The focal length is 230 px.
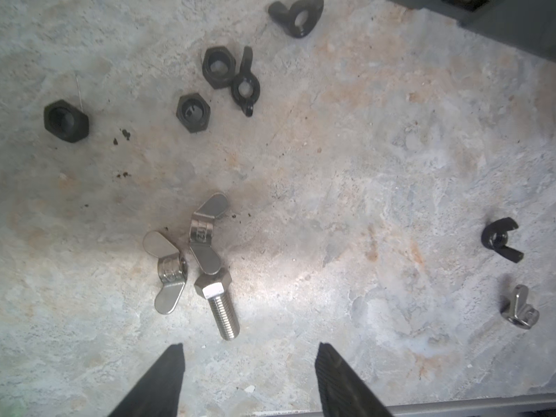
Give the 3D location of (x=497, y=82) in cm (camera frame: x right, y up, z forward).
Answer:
(18.2, 9.8, 22.5)

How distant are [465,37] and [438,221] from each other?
0.139 m

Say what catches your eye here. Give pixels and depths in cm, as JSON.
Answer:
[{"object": "silver screw", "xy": [219, 307], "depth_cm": 16.8}]

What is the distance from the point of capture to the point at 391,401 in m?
0.224

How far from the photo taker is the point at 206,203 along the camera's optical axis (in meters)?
0.165

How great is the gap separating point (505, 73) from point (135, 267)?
33.6cm

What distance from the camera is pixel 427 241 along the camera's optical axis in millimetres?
221

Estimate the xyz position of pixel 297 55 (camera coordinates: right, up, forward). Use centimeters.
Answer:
(1.2, 10.5, 18.0)

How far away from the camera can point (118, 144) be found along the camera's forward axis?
0.499 feet

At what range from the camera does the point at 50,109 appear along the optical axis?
0.431 ft

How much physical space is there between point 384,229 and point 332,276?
0.059 metres

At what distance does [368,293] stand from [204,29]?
0.756 ft

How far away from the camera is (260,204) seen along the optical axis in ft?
0.590

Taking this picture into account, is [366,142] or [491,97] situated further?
[491,97]

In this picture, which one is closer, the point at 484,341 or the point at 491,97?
the point at 491,97

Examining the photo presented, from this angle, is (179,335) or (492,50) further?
(492,50)

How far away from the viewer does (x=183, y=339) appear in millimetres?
172

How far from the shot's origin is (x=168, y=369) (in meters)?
0.070
